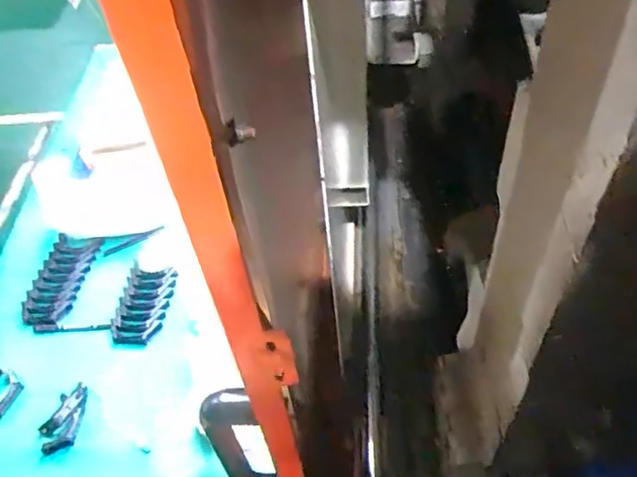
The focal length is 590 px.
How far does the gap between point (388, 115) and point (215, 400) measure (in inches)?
21.11

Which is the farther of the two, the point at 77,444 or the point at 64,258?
the point at 64,258

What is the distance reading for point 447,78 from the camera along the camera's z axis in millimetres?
803

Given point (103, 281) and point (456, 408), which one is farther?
point (103, 281)

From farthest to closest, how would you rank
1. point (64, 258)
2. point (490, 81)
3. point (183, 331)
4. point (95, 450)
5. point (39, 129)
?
point (39, 129) > point (64, 258) > point (183, 331) > point (95, 450) > point (490, 81)

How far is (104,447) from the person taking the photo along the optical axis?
2.924 ft

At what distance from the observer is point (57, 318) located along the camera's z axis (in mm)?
1032

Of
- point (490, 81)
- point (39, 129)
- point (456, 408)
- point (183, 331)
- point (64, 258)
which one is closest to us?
point (456, 408)

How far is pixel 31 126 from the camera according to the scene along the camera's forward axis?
2319 mm

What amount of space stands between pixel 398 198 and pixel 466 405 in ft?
1.343

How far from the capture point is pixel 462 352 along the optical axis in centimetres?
60.3

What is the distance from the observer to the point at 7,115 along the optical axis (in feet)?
7.646

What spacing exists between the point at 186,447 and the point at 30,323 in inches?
14.71

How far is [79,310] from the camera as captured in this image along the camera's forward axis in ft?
3.419

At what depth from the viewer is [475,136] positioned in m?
0.833

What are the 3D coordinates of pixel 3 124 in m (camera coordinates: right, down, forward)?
(-1.251, -0.454, 2.336)

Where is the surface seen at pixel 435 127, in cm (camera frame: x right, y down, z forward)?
(16.5, -15.7, 83.5)

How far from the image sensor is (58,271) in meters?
1.092

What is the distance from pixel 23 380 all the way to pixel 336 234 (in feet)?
1.866

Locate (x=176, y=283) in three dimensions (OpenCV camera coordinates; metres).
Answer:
(-0.256, 0.081, 1.061)

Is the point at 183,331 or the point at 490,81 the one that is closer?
the point at 490,81

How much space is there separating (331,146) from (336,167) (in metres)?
0.026
